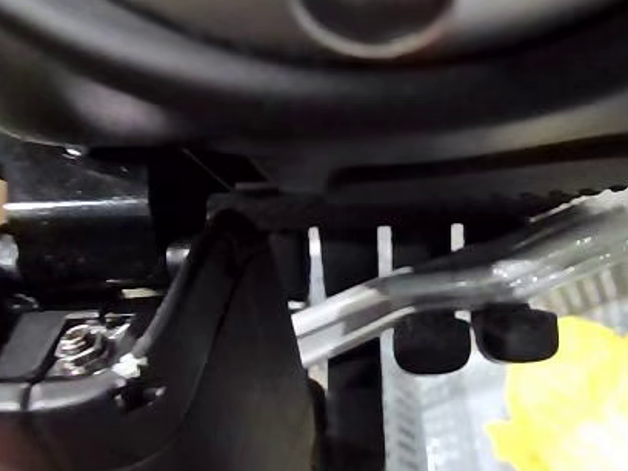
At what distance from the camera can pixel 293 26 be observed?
0.149 ft

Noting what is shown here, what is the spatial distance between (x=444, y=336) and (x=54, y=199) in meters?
0.083

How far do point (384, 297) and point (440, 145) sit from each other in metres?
0.052

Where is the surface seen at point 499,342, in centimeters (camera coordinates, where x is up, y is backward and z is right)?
(-2.6, -10.7, 4.4)

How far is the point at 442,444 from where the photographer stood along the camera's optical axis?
0.308 meters

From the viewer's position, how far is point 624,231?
9.6 cm

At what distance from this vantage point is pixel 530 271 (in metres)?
0.099

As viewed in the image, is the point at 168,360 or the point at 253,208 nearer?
the point at 168,360

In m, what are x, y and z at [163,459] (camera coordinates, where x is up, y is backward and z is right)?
(-0.024, -0.048, -0.016)

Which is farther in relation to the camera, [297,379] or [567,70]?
[297,379]

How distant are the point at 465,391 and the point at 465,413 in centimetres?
1.5

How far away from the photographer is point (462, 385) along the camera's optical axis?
316mm

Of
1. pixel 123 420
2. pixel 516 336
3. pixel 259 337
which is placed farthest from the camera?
pixel 516 336

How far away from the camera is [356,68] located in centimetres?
4.9

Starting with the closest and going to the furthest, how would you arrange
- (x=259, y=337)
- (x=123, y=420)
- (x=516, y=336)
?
(x=123, y=420)
(x=259, y=337)
(x=516, y=336)

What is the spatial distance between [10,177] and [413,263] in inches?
3.10

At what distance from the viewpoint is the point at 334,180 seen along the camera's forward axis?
0.063 m

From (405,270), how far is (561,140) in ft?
0.167

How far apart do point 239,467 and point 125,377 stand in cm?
2.2

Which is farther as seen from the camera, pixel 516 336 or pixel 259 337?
pixel 516 336

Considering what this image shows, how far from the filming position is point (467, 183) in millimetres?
65

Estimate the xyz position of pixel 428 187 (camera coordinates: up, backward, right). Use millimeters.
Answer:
(7, -65, 16)

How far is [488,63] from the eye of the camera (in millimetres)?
48
